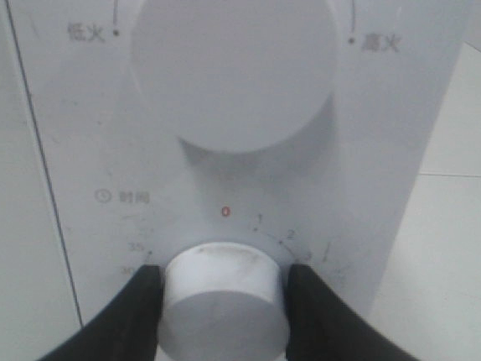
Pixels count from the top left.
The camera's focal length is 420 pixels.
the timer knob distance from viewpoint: 11 cm.
